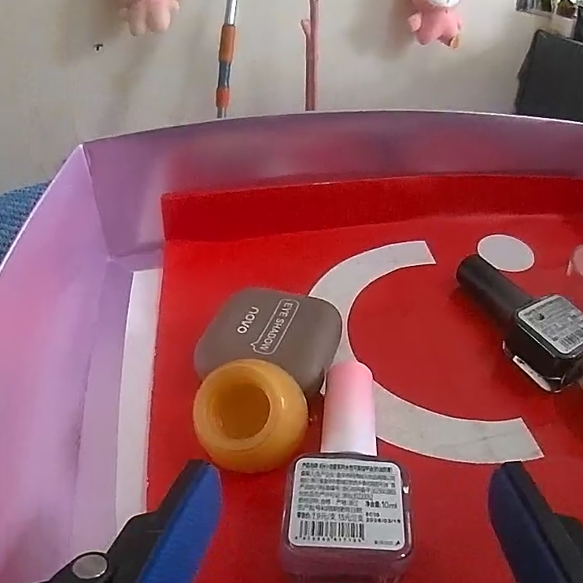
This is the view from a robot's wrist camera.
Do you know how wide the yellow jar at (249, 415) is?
1.4 inches

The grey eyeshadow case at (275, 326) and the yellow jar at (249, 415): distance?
1.7 inches

